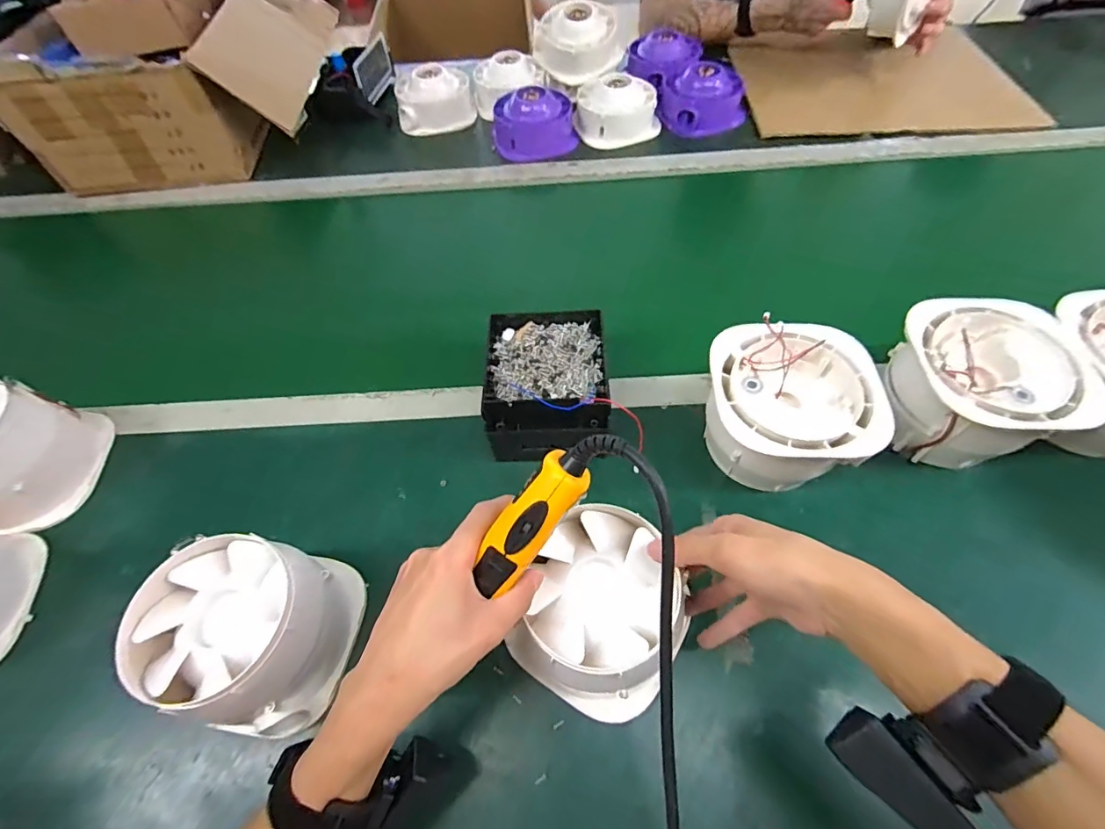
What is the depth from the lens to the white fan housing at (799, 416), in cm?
45.9
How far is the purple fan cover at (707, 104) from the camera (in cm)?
82.6
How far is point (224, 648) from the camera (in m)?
0.335
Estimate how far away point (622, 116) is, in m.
0.790
